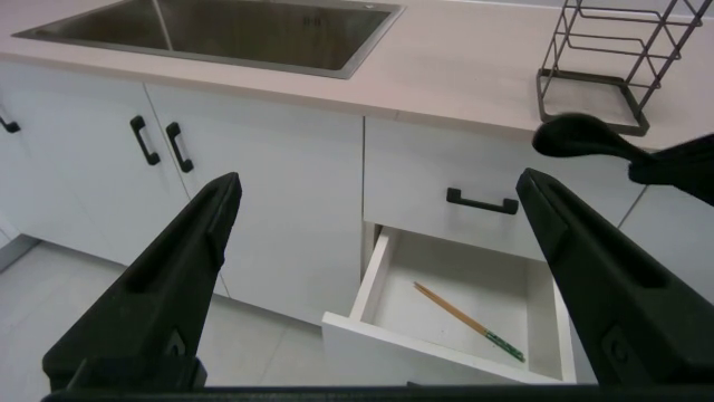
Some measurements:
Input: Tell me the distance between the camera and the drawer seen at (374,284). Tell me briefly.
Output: Looks like 0.621 meters.
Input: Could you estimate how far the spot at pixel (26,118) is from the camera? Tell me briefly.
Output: That's 0.764 meters.
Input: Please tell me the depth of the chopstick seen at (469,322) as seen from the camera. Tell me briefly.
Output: Somewhere near 0.689 meters.
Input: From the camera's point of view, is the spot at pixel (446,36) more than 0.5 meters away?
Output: yes
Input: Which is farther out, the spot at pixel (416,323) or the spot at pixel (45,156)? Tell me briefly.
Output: The spot at pixel (45,156), by depth.
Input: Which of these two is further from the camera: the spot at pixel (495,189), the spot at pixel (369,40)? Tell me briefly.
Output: The spot at pixel (369,40) is more distant.
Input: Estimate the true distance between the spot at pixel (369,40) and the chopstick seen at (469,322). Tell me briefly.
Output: About 0.558 meters, straight-line.
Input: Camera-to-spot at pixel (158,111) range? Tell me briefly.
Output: I'd say 0.626 meters.
